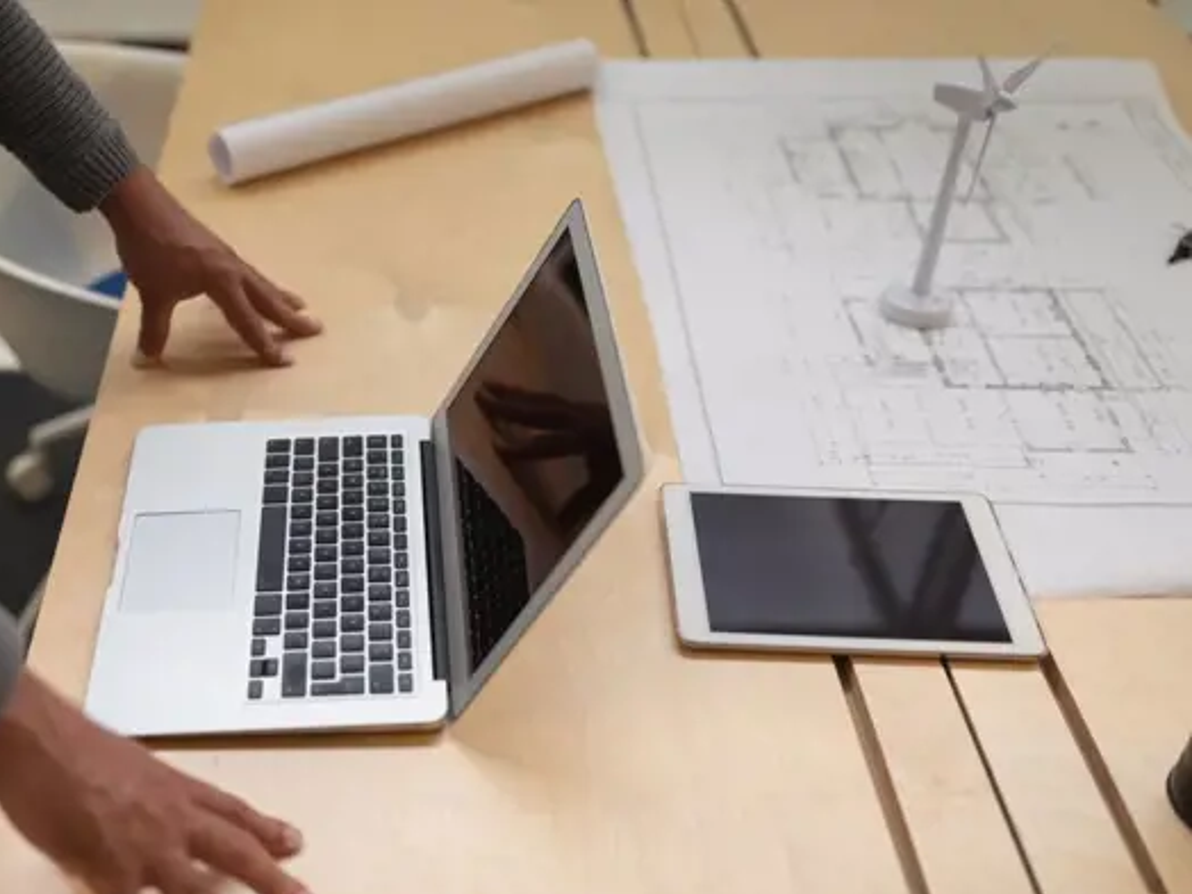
Looking through the camera, the wind turbine model near (933, 239) is about one hundred eighty-one centimetres away.
The distance from the laptop near (369, 533) to the wind turbine model near (933, 239) is fifty-five centimetres.
The camera sees the laptop near (369, 533) at a depth of one hundred sixty-one centimetres.
